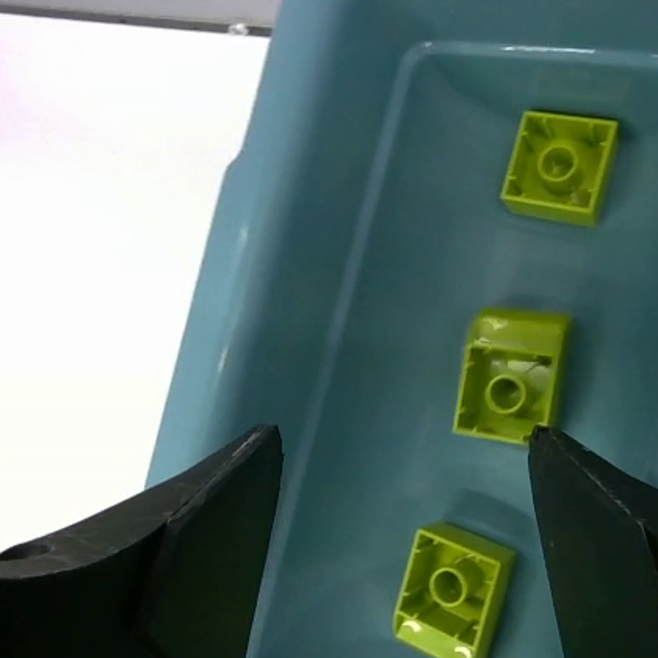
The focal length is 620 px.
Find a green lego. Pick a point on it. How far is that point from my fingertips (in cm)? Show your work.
Where the fingertips would meet: at (402, 439), depth ≈ 14.9 cm
Green lego: at (458, 574), depth ≈ 20.6 cm
Forward = object depth - fingertip depth = 20.6 - 14.9 = 5.7 cm
Right of the fingertips ≈ 1.9 cm
Down from the fingertips ≈ 5.3 cm
Straight-line distance = √(forward² + right² + down²) = √(5.7² + 1.9² + 5.3²) = 8.0 cm
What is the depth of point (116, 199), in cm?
31.4
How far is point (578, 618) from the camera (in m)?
0.106
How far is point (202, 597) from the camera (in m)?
0.096
